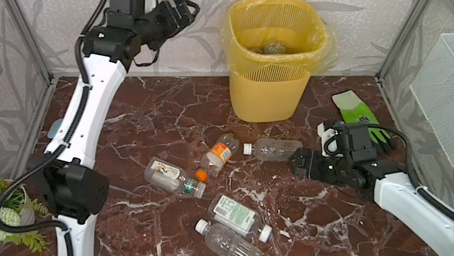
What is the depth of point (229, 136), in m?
1.02
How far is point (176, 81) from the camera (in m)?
1.24
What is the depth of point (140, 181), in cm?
97.8
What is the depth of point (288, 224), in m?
0.90
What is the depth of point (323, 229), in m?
0.89
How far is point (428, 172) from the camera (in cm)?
105.0
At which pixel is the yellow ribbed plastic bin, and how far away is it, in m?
(274, 43), 1.078 m
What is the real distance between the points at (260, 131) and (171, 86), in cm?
34.1
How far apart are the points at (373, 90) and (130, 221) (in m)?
0.91
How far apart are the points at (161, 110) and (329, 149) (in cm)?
55.1
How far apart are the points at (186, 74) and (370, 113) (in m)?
0.62
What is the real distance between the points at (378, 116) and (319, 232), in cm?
45.4
